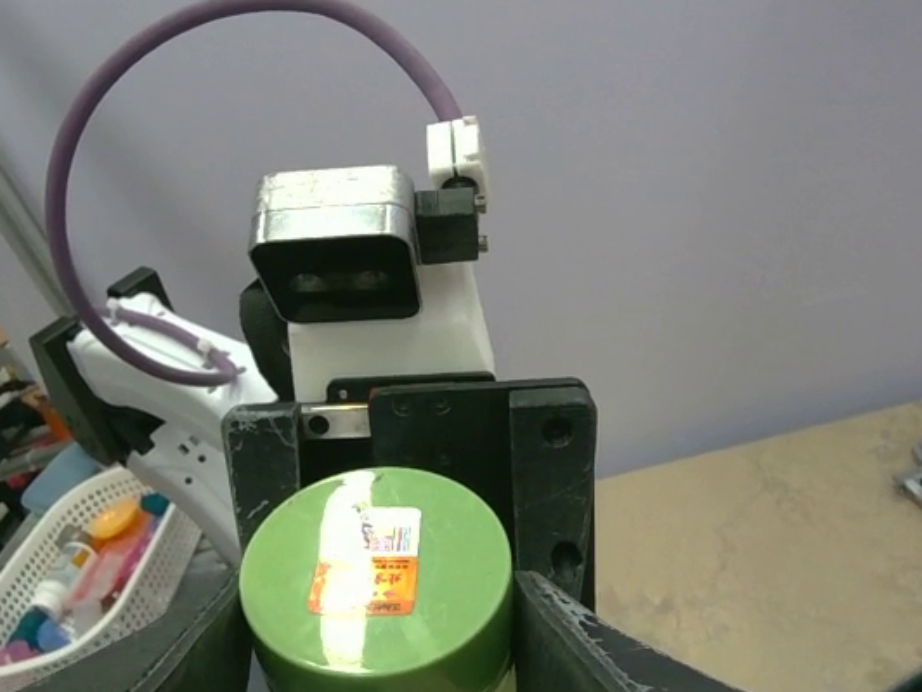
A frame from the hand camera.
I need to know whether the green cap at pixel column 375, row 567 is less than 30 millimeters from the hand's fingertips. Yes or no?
Yes

